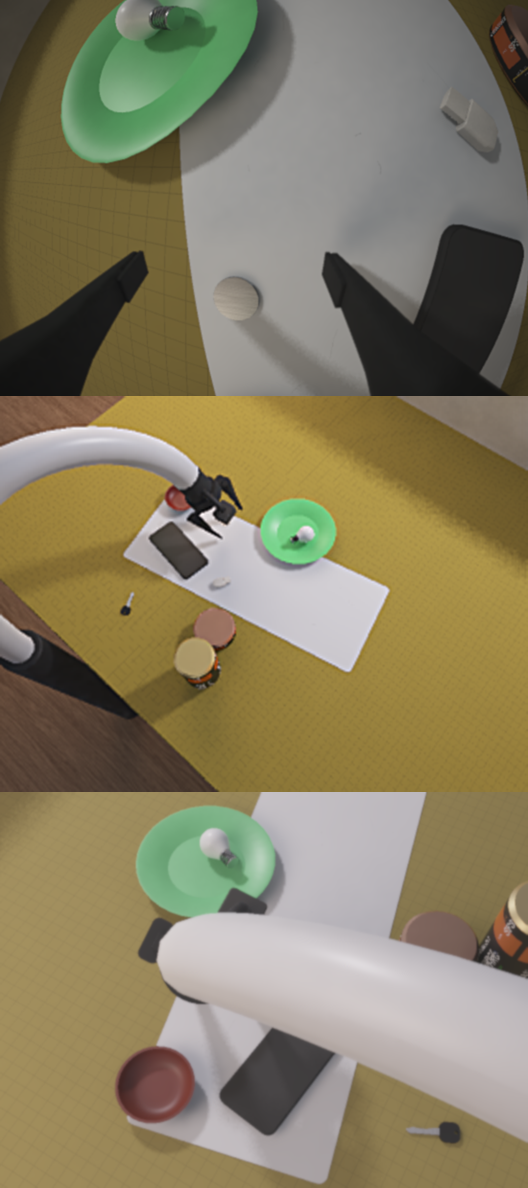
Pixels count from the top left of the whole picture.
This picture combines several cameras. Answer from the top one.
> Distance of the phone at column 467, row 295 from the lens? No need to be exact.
About 8 cm.
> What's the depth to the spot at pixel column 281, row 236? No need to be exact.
About 11 cm.
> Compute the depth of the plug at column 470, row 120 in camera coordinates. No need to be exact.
About 8 cm.
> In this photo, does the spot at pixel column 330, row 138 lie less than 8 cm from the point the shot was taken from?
No.
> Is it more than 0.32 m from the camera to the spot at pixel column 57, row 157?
No.
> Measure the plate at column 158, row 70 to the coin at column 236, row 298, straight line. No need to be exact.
About 14 cm.
